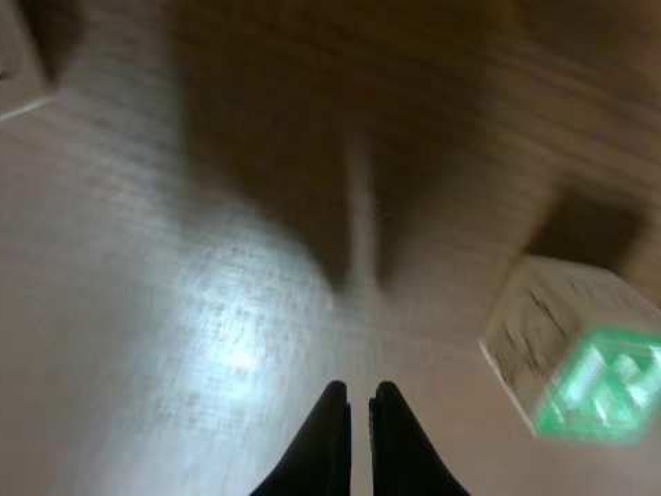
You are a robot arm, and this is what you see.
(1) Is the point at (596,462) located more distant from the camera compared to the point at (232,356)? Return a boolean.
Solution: True
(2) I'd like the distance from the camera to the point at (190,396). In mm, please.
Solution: 120
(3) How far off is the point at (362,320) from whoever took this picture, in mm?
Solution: 115
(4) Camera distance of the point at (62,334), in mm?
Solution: 107
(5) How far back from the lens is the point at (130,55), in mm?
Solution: 82
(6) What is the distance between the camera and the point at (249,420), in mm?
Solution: 127
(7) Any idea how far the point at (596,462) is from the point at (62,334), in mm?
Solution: 177
